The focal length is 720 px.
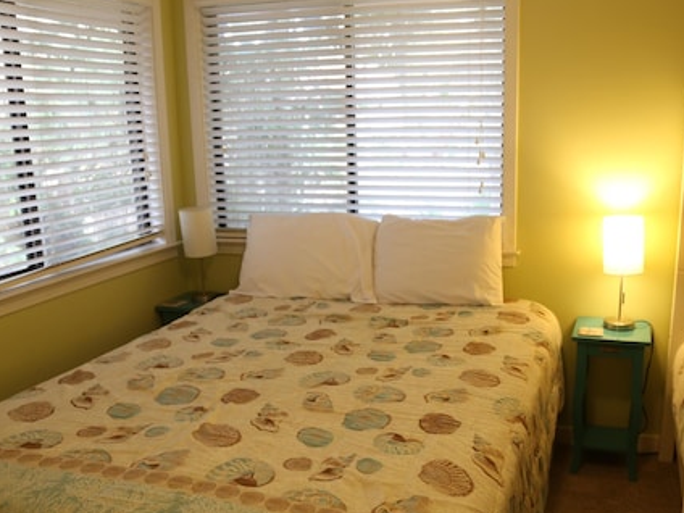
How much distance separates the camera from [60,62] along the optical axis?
305 centimetres

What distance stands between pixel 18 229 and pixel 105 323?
63 cm

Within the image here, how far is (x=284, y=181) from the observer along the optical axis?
12.0 feet

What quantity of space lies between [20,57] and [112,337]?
125cm

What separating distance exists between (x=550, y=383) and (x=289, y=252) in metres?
1.35

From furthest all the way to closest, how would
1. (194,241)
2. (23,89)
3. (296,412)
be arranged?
(194,241), (23,89), (296,412)

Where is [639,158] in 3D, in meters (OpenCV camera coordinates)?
(1.27, -0.42, 2.99)

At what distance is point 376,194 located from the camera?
11.5ft

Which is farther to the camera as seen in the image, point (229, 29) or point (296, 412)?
point (229, 29)

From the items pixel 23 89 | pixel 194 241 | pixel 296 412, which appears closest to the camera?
pixel 296 412

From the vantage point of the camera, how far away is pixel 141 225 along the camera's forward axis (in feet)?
11.9

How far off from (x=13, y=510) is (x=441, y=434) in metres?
1.05

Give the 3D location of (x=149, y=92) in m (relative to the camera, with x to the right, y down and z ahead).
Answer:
(-0.93, -0.79, 3.59)

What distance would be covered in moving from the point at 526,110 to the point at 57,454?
2.30 meters

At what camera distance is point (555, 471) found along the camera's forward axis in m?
3.04

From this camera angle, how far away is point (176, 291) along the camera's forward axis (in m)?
3.82

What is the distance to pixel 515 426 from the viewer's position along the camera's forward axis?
79.8 inches

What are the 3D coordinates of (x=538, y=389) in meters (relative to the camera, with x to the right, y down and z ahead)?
(0.66, 0.45, 2.38)

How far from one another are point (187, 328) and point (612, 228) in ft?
5.84

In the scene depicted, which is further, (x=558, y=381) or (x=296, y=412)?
(x=558, y=381)

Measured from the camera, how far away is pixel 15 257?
114 inches

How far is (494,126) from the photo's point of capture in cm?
323

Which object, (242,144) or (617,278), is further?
(242,144)
